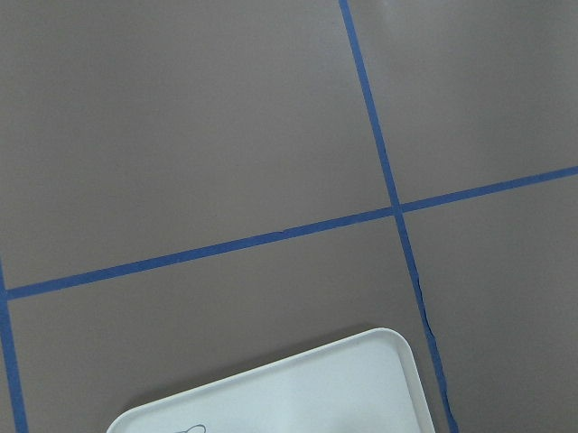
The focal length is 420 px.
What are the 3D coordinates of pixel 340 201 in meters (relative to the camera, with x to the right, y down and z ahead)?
(0.056, -0.019, 0.456)

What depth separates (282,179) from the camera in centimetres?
44.7

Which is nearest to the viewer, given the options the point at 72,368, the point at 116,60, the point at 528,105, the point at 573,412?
the point at 72,368

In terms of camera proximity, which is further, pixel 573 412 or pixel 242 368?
pixel 573 412

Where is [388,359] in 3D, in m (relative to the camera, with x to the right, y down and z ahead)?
(0.104, 0.147, 0.440)

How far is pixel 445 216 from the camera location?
477 mm

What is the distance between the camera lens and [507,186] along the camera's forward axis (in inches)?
19.60

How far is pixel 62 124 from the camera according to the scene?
413 mm

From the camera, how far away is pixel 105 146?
418 mm

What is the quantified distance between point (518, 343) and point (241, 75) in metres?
0.429

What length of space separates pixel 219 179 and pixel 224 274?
0.098 m

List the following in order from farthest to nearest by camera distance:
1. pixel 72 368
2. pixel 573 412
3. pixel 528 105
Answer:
pixel 528 105 > pixel 573 412 > pixel 72 368

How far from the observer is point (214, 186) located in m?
0.433

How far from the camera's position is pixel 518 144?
0.508 metres

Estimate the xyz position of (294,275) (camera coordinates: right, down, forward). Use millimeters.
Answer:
(6, 59, 436)

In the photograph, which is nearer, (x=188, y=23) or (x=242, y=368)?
(x=242, y=368)

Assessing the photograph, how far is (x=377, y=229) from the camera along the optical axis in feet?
1.509

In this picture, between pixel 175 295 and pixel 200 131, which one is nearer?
pixel 175 295

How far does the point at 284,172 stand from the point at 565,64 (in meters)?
0.402

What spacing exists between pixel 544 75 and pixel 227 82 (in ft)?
1.307

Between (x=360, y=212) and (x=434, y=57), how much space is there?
0.705ft

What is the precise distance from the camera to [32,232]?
39.5 cm

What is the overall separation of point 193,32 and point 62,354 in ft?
1.141
